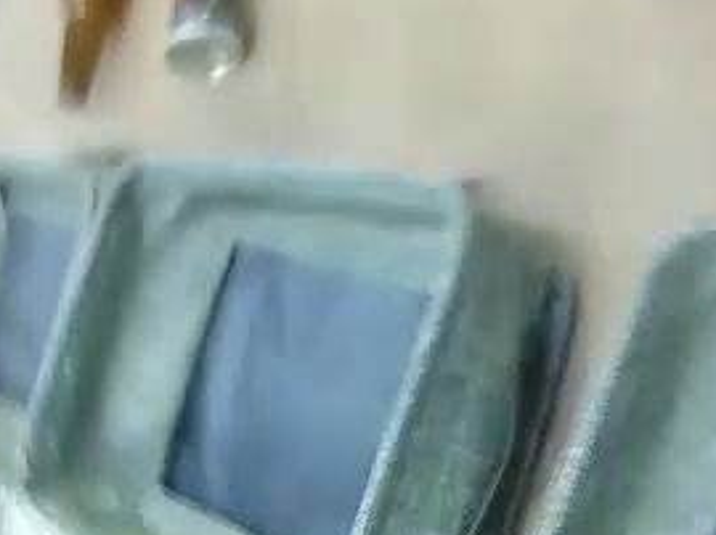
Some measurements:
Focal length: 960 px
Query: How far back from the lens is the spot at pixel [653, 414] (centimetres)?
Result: 39.0 centimetres
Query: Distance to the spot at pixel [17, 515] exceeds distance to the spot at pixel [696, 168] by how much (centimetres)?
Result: 53.3 centimetres
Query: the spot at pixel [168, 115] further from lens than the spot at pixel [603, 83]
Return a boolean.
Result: True
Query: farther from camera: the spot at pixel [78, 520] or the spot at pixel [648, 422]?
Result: The spot at pixel [78, 520]
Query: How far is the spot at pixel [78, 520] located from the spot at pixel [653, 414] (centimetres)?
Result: 33.6 centimetres
